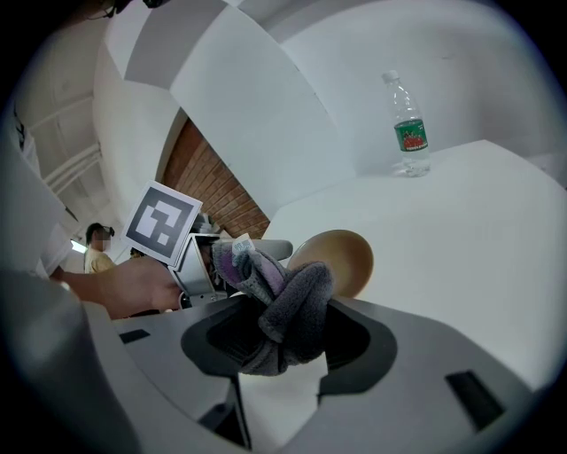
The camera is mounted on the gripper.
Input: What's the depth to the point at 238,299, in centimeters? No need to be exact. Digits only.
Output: 9
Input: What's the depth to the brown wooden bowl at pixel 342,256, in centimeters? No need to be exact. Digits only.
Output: 18
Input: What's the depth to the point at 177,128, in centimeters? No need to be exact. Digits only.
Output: 52
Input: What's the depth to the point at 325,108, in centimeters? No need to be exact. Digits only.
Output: 27
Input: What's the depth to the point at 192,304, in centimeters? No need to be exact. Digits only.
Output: 10
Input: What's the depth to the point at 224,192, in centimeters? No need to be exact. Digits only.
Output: 84
